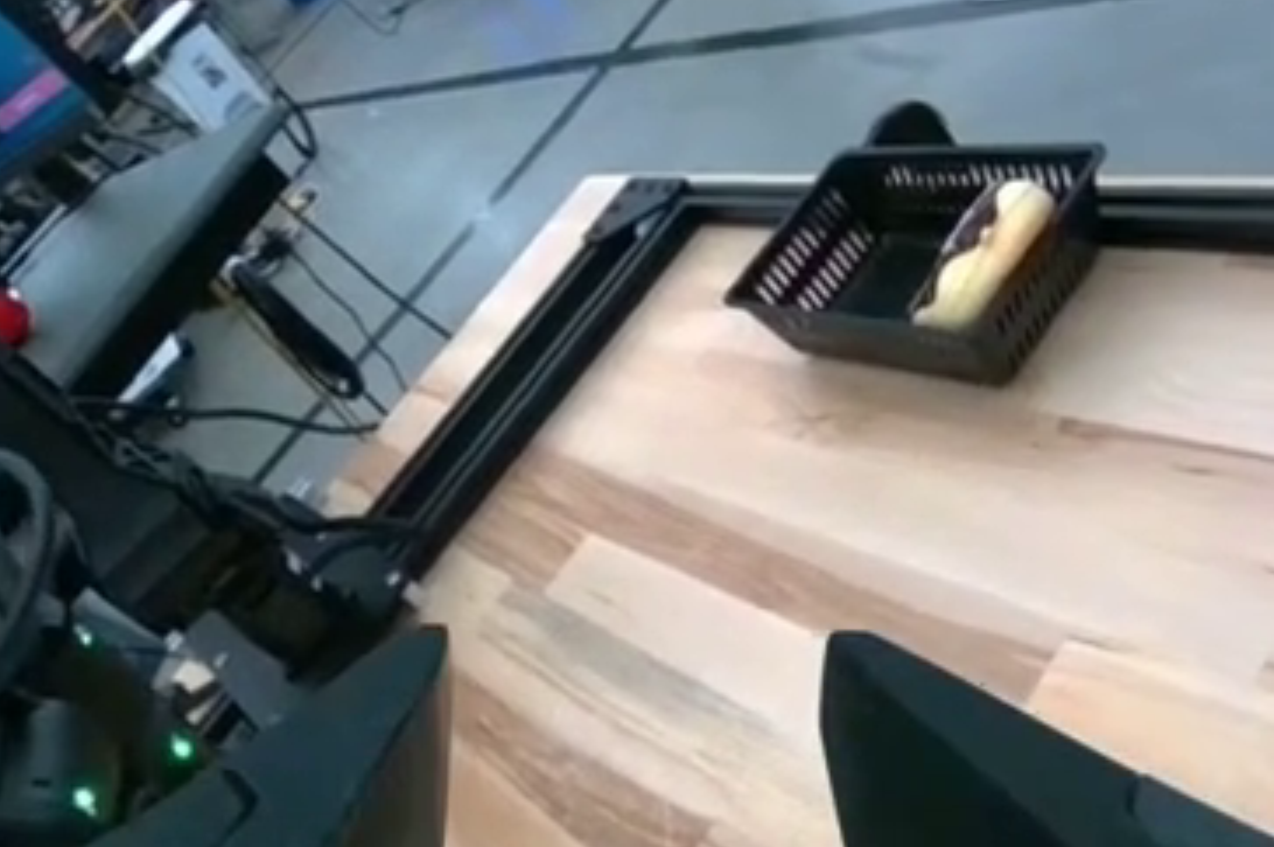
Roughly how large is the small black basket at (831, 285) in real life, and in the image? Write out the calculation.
Actual span: about 16.2 cm
Edge pixels: (750, 264), (1090, 264)
Span in pixels = 1090 - 750 = 340 px
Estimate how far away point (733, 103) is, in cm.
284.9
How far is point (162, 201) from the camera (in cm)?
114.6
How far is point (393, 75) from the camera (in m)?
4.81
